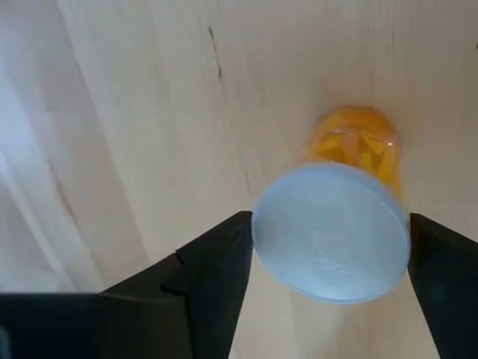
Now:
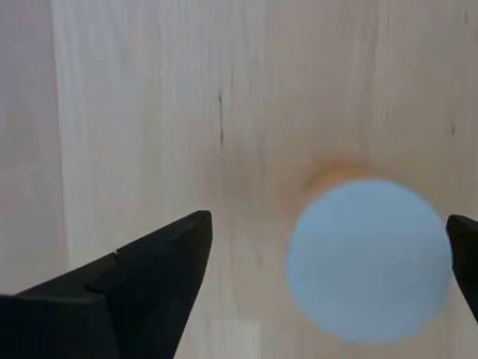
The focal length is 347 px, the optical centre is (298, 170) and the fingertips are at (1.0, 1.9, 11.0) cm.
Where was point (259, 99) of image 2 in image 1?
[249, 33]
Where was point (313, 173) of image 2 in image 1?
[317, 114]
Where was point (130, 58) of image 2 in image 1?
[122, 0]
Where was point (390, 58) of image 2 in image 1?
out of view
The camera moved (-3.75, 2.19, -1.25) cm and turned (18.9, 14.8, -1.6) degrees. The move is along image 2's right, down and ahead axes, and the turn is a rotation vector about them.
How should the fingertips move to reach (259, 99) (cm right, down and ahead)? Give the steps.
Match in image 1: (249, 33)
Lens distortion: small
Without the rotation = (249, 33) rotated by (-18.9, -14.8, 1.6) degrees = (161, 147)
Shift in x = 161 - 259 = -98 px
Pixels from centre = 161 - 298 = -137 px
Depth = (focal length * move right - pixels from centre * move ahead) / shift = (347 * (-3.75) - (-137) * (-1.25)) / (-98) = (-1301.25 - 171.25) / (-98) = -1472.5 / (-98) = 15.0 cm
Right of the camera = (x - centre x) * depth / focal length = (259 - 298) * 15.0 / 347 = -1.7 cm
Down from the camera = (y - centre y) * depth / focal length = (99 - 170) * 15.0 / 347 = -3.1 cm
From the fingertips = (right, down, depth) - fingertips = (-1.7, -3.1, 15.0) - (1.0, 1.9, 11.0) = (-2.7, -5.0, 4.0) cm
If I closed now, would that point be between the fingertips? no
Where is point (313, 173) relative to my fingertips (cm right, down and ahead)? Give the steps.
Match in image 1: (317, 114)
Lens distortion: small
Without the rotation = (317, 114) rotated by (-18.9, -14.8, 1.6) degrees = (225, 229)
Shift in x = 225 - 313 = -88 px
Pixels from centre = 225 - 298 = -73 px
Depth = (focal length * move right - pixels from centre * move ahead) / shift = (347 * (-3.75) - (-73) * (-1.25)) / (-88) = (-1301.25 - 91.25) / (-88) = -1392.5 / (-88) = 15.8 cm
Right of the camera = (x - centre x) * depth / focal length = (313 - 298) * 15.8 / 347 = 0.7 cm
Down from the camera = (y - centre y) * depth / focal length = (173 - 170) * 15.8 / 347 = 0.1 cm
From the fingertips = (right, down, depth) - fingertips = (0.7, 0.1, 15.8) - (1.0, 1.9, 11.0) = (-0.3, -1.8, 4.8) cm
If I closed now, would that point be between the fingertips? no
